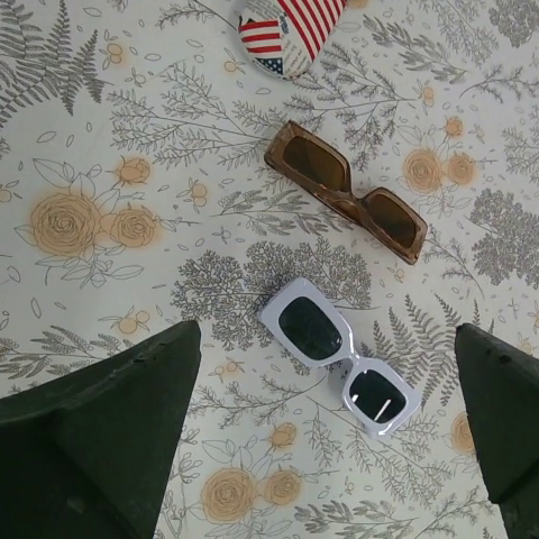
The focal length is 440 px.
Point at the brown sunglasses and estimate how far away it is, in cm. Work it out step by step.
Location: (347, 190)
Edge pixels: (275, 138), (424, 243)
Apparent span = sqrt((424 - 275)^2 + (243 - 138)^2) = 182 px
Physical span ≈ 14.3 cm
Distance = focal length * physical span / apparent span = 440 * 14.3 / 182 = 34.6 cm
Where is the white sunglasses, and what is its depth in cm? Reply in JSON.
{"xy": [310, 328], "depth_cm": 31.8}
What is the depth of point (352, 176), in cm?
35.9
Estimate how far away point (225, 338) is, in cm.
32.0
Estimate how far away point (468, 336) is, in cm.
13.3
